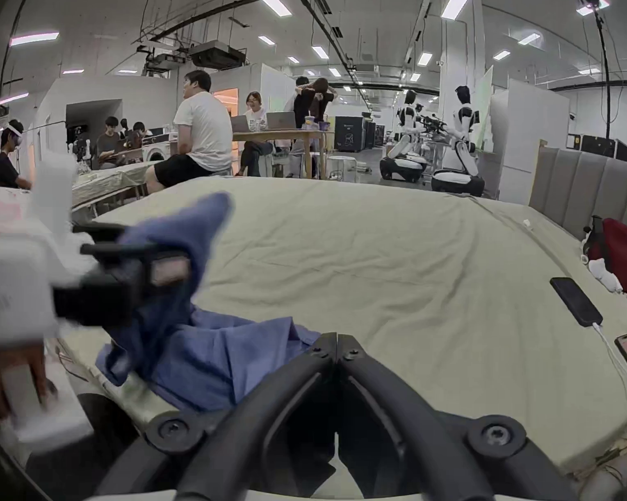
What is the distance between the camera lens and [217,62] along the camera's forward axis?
16.634 feet

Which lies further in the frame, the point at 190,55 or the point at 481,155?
the point at 190,55

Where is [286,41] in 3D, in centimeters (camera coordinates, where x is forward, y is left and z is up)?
(543.6, 109.3, 661.9)

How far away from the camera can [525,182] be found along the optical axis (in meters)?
2.083

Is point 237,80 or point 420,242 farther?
point 237,80

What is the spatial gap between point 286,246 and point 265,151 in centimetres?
271.5

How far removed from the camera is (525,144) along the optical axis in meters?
1.883

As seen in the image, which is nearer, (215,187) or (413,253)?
(413,253)

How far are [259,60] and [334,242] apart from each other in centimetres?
839.1

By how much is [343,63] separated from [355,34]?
1.163 m

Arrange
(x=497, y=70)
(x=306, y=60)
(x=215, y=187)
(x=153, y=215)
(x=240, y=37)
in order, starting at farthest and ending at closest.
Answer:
(x=306, y=60) > (x=240, y=37) > (x=497, y=70) > (x=215, y=187) > (x=153, y=215)

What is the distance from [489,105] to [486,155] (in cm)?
80.4

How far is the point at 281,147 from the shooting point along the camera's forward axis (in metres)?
3.298

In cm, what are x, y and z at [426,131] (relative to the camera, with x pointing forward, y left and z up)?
(291.7, -167.3, 178.5)

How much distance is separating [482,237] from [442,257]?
218mm

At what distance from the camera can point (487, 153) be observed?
8.327 feet

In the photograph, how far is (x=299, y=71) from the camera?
6.712 m

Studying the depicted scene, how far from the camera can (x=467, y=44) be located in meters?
3.183

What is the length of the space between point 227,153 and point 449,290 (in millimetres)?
1799

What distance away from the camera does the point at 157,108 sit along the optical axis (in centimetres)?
536.0

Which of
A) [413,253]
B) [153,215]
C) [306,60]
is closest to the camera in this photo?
[413,253]

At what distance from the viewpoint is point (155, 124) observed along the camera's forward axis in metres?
5.486

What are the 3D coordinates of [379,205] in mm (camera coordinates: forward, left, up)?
(803, -236, 163)
